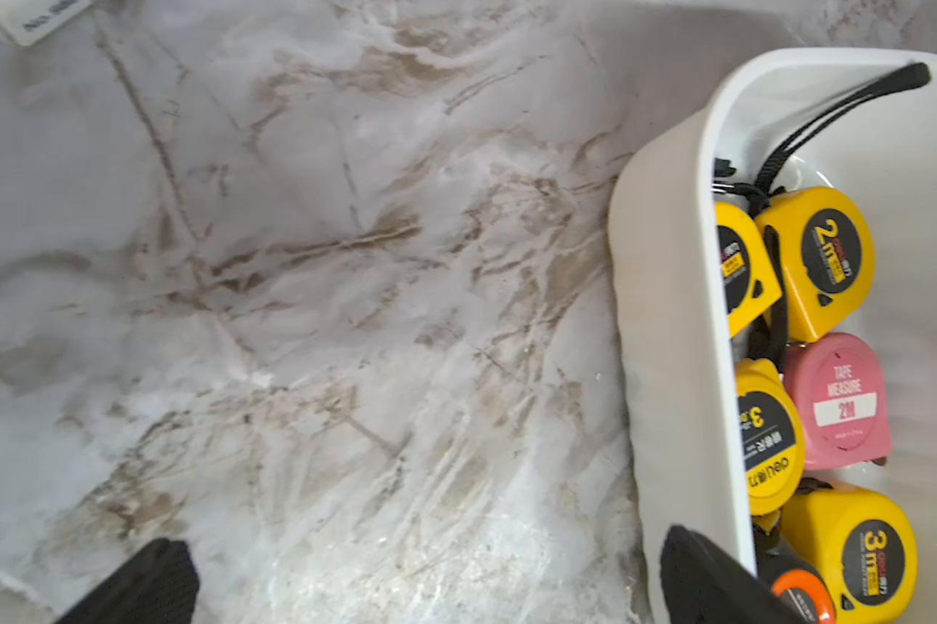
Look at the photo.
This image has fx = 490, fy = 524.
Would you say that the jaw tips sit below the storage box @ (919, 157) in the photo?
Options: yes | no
yes
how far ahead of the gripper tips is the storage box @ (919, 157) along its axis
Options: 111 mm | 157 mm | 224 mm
157 mm
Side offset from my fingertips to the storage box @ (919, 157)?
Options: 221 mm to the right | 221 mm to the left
221 mm to the right
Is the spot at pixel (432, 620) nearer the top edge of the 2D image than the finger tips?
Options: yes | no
no
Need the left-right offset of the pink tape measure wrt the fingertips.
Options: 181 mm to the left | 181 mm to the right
181 mm to the right
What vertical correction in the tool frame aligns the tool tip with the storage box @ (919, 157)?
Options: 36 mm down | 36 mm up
36 mm up
